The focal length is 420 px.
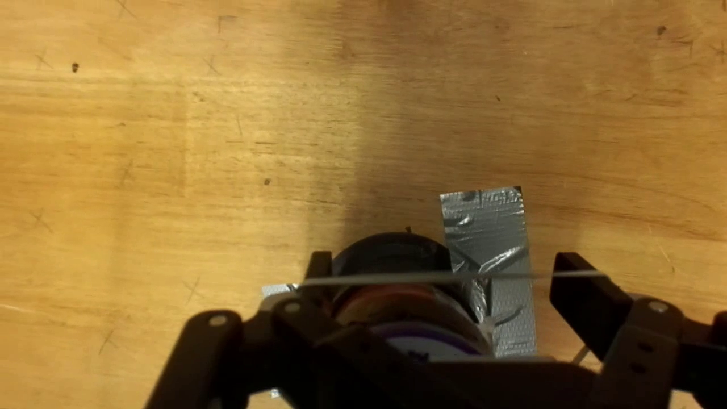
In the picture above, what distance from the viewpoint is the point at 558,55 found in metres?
0.247

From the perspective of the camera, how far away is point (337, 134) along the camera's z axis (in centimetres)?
25.7

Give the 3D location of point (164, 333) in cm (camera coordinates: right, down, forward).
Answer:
(-12.8, 8.1, 26.6)

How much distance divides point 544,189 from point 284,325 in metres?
0.200

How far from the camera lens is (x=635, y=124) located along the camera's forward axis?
9.69 inches

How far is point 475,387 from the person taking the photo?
0.273 ft

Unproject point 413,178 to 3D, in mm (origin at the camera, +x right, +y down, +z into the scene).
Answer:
(29, -17, 255)

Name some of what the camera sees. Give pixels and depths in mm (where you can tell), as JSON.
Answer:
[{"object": "cup", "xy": [392, 254], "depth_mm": 245}, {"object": "thin pale band", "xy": [409, 277]}]

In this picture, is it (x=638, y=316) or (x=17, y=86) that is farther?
(x=17, y=86)

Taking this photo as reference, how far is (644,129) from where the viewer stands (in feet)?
0.807

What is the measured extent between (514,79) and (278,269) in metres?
0.185

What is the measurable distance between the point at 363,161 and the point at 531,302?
5.25 inches

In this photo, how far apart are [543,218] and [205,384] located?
0.726ft

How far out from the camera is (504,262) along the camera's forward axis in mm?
253

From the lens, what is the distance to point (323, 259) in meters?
0.147

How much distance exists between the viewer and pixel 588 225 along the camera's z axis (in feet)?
0.821

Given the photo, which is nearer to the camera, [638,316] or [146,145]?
[638,316]
